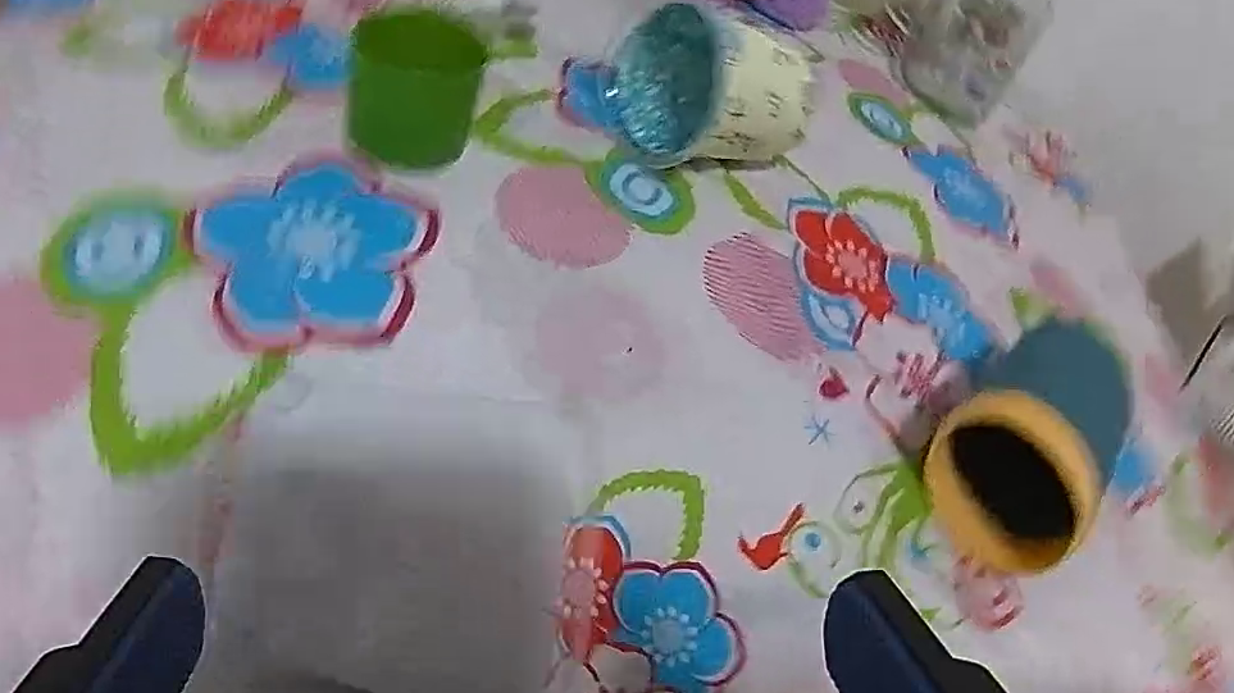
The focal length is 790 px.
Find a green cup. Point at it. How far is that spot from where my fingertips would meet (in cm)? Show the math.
Where the fingertips would meet: at (506, 550), depth ≈ 13.1 cm
Green cup: at (419, 95), depth ≈ 27.0 cm
Ahead = object depth - fingertip depth = 27.0 - 13.1 = 13.9 cm
Right of the fingertips ≈ -3.1 cm
Down from the fingertips ≈ -12.4 cm
Distance = sqrt(ahead^2 + right^2 + down^2) = sqrt(13.9^2 + (-3.1)^2 + (-12.4)^2) = 18.9 cm
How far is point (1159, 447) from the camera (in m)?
0.310
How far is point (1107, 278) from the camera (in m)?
0.404
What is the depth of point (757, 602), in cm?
21.3
